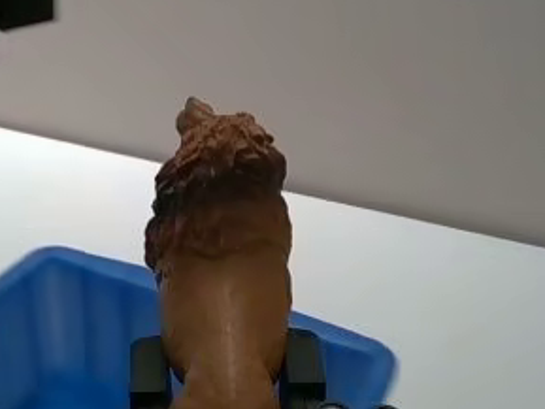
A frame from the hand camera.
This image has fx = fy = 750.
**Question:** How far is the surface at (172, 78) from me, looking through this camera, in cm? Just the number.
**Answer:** 58.9

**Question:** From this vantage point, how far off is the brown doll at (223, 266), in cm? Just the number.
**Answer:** 16.7

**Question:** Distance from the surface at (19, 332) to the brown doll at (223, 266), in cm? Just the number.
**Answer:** 21.3

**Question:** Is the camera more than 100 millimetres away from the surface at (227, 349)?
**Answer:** yes

